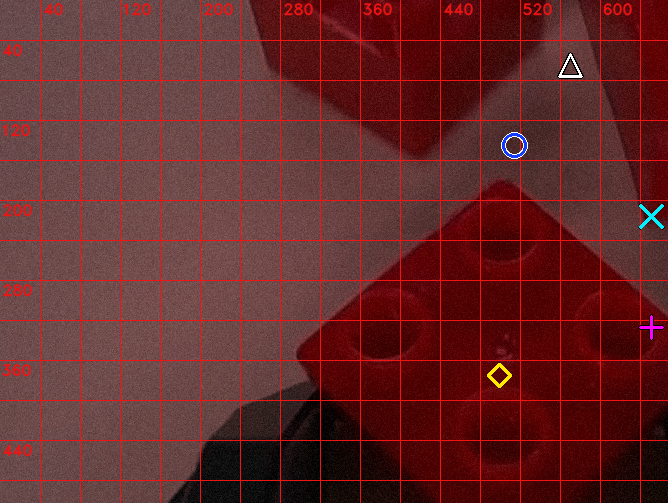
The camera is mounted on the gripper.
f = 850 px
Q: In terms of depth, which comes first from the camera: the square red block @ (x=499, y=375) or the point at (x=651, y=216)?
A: The square red block @ (x=499, y=375)
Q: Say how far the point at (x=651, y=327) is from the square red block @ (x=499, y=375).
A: Approx. 1.7 centimetres
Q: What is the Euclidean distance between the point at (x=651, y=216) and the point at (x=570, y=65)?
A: Approx. 3.4 centimetres
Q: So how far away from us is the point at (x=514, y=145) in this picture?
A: Approx. 13.2 centimetres
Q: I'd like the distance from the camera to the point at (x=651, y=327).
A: Approx. 8.4 centimetres
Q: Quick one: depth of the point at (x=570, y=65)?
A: Approx. 13.8 centimetres
